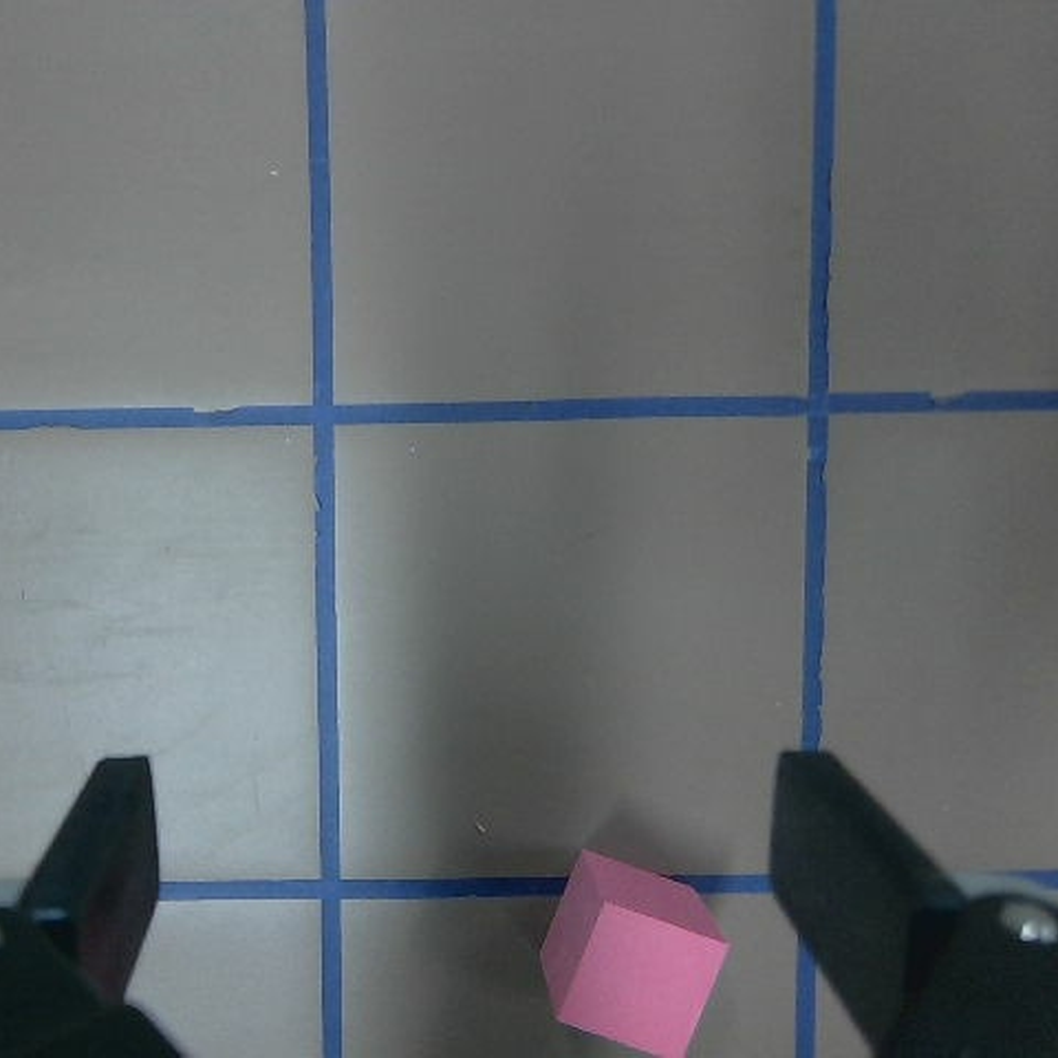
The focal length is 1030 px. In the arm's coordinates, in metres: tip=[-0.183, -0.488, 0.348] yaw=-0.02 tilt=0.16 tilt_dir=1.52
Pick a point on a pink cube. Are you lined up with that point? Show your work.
Pink cube: at (638, 948)
Spot straight below the gripper: (425, 569)
Gap right in the image ~ 0.093 m
Gap up in the image ~ -0.165 m
Image right, in the arm's axes = (cos(yaw), sin(yaw)) = (cos(-0.02), sin(-0.02)) = (1.000, -0.020)
Image up, in the arm's axes = (-sin(yaw), cos(yaw)) = (0.020, 1.000)
Move = gap right * image right + gap up * image up = 0.093 * (1.000, -0.020) + (-0.165) * (0.020, 1.000) = (0.090, -0.167) m
New position = tip + move = (-0.183, -0.488) + (0.090, -0.167) = (-0.093, -0.655) m
Distance to move = sqrt(0.090**2 + (-0.167)**2) = 0.190 m
Lined up (within 0.02 m)? 0.190 >= 0.02, so no
